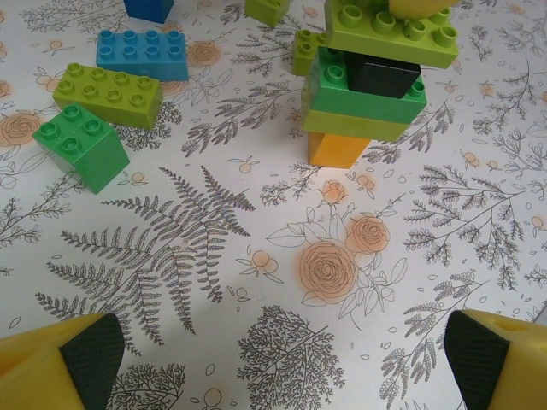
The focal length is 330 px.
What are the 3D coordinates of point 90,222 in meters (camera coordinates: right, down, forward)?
(-0.117, 0.011, 0.208)

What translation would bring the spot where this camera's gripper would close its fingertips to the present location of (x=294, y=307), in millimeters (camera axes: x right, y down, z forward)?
(9, 28, 110)

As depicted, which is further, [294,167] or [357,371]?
[294,167]

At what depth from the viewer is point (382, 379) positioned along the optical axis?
194mm

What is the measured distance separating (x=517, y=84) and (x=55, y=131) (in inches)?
15.34

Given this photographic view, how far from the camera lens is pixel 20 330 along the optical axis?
0.18 metres

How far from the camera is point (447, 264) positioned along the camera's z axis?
9.05 inches

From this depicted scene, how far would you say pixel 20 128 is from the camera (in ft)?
0.75

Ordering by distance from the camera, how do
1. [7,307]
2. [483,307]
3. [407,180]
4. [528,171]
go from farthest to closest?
[528,171] → [407,180] → [483,307] → [7,307]

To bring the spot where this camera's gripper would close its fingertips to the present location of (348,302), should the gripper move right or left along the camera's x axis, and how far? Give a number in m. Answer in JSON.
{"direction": "right", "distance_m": 0.044}

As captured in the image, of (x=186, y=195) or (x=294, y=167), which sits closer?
(x=186, y=195)

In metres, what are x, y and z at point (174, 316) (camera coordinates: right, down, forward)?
(-0.059, 0.064, 0.192)

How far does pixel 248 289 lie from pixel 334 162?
10.9 cm

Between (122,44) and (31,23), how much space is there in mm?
91

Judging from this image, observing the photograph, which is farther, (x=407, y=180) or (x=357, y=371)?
(x=407, y=180)

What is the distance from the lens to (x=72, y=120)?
0.19 metres

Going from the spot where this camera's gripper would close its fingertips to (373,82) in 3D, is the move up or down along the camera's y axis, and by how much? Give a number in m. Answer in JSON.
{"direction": "up", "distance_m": 0.098}

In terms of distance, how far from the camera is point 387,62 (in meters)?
0.16

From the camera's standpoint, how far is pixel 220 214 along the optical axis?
0.22 m

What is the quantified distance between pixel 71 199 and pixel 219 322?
0.12 metres

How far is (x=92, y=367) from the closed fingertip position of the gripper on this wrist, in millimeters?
49

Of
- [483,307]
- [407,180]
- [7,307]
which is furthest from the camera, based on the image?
[407,180]

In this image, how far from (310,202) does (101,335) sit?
169 millimetres

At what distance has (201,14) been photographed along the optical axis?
0.30m

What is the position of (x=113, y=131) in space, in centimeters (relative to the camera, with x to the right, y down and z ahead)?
(-9.6, -4.3, 19.5)

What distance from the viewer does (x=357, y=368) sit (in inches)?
7.65

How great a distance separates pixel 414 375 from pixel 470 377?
13.2 centimetres
